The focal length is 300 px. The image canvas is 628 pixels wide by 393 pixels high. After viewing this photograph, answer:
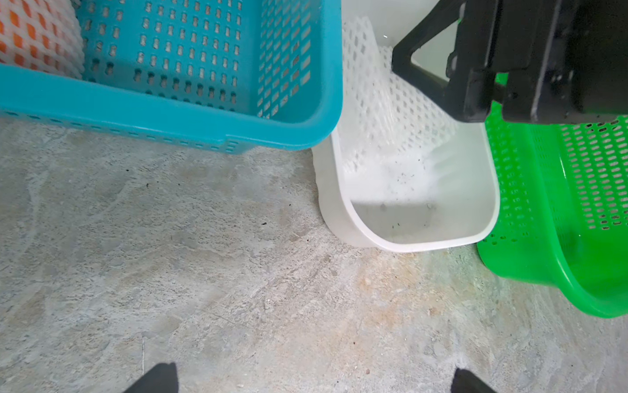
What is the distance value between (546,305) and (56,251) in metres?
0.470

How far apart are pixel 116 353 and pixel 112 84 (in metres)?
0.173

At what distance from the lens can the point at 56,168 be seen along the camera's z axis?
0.630ft

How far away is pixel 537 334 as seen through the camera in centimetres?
32.6

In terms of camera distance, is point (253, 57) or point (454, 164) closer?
point (253, 57)

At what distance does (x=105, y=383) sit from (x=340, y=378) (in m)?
0.160

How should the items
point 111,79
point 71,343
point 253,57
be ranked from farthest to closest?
point 253,57, point 111,79, point 71,343

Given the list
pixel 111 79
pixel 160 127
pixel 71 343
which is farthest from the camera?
pixel 111 79

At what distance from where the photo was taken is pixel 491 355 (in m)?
0.293

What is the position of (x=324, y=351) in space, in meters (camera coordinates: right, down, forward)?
(0.008, 0.115, 0.232)

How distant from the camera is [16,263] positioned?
0.174 m

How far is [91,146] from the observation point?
202 mm

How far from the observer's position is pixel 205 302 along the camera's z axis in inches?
8.19

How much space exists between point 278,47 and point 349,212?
0.428 feet

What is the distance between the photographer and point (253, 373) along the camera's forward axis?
209mm

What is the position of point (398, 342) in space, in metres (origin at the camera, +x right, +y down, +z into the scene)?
(0.075, 0.122, 0.258)

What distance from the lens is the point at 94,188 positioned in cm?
19.8

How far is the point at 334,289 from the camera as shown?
0.247 m

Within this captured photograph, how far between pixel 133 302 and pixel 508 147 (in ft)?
1.045

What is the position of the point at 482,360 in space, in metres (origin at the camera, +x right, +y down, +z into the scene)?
(0.169, 0.153, 0.288)

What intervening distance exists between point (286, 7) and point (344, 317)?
0.234 meters

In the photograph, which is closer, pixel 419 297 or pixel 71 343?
pixel 71 343

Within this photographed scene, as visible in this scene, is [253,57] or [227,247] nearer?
[227,247]
